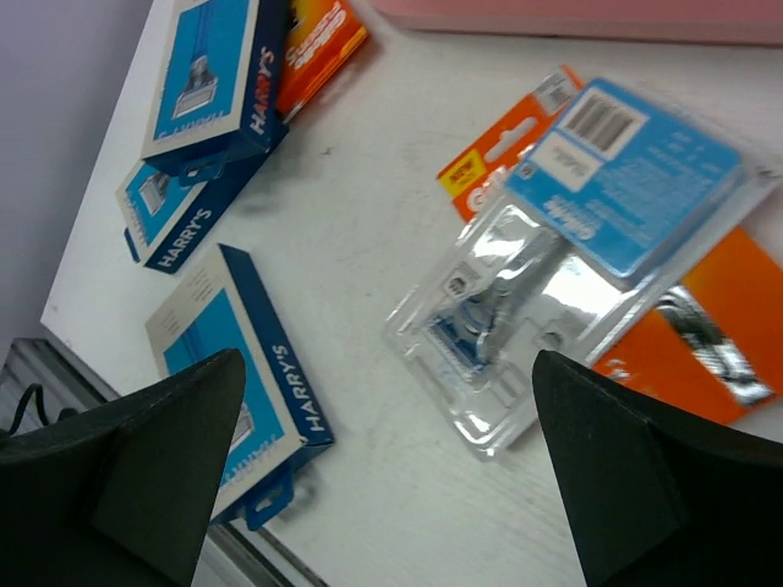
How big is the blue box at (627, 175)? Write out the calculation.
True span ≈ 8.2 cm
Endpoints: (560, 118), (693, 231)
Span in pixels = √((693 - 560)² + (231 - 118)²) = 175 px
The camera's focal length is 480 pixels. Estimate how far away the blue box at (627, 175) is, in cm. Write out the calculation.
Depth = focal length × true span / span in pixels = 480 × 8.2 / 175 = 22.5 cm
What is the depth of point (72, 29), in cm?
59.6
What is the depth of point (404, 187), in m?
0.345
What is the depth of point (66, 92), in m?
0.609
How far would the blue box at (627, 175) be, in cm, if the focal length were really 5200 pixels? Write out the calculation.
Depth = focal length × true span / span in pixels = 5200 × 8.2 / 175 = 243.7 cm
